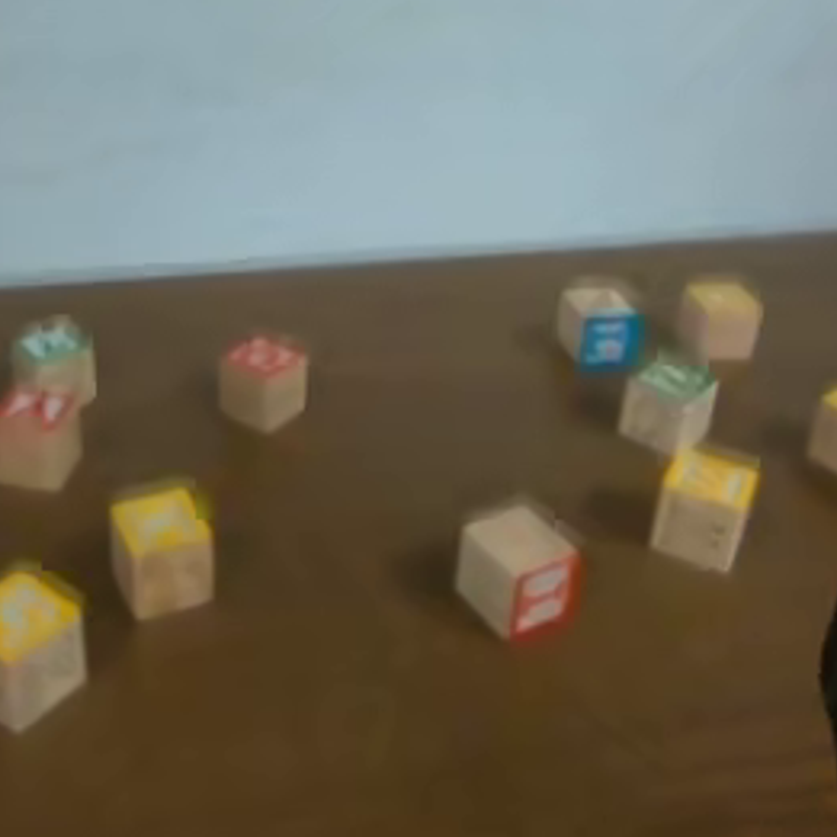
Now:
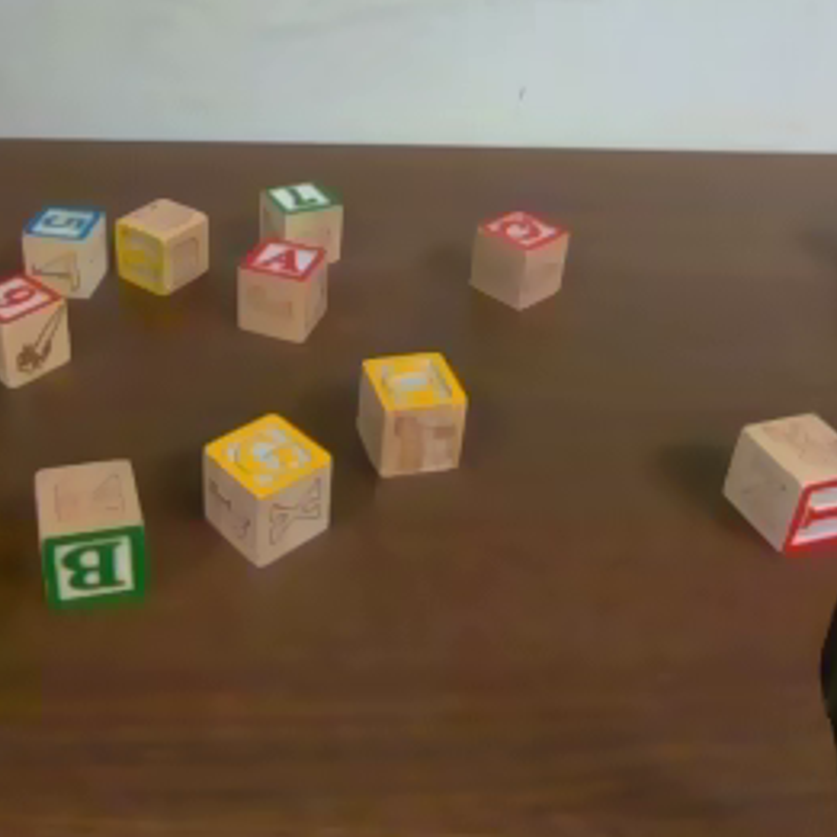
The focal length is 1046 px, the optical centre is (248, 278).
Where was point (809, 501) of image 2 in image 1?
[524, 589]
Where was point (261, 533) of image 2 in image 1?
[15, 698]
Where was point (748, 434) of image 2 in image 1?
[468, 533]
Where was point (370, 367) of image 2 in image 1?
[117, 513]
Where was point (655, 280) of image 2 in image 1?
[392, 387]
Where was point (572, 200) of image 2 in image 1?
[317, 316]
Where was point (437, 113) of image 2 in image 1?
[185, 243]
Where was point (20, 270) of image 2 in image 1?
out of view
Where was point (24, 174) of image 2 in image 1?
out of view
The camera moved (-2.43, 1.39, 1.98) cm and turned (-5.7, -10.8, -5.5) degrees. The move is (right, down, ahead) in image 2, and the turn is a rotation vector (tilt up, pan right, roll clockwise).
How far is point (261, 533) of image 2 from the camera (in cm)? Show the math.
Same point in image 1: (15, 698)
Lens distortion: small
Without the rotation = (15, 698) rotated by (5.7, 10.8, 5.5) degrees = (188, 559)
Disparity in x = 188 - 261 = -73 px
Pixels from centre = 188 - 248 = -60 px
Depth = (focal length × move right - pixels from centre × move ahead) / disparity = (1046 × (-2.43) - (-60) × 1.98) / (-73) = (-2541.78 - (-118.8)) / (-73) = -2422.98 / (-73) = 33.2 cm
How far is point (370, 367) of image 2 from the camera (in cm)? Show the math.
Same point in image 1: (117, 513)
Lens distortion: small
Without the rotation = (117, 513) rotated by (5.7, 10.8, 5.5) degrees = (299, 400)
Disparity in x = 299 - 370 = -71 px
Pixels from centre = 299 - 248 = 51 px
Depth = (focal length × move right - pixels from centre × move ahead) / disparity = (1046 × (-2.43) - 51 × 1.98) / (-71) = (-2541.78 - 100.98) / (-71) = -2642.76 / (-71) = 37.2 cm
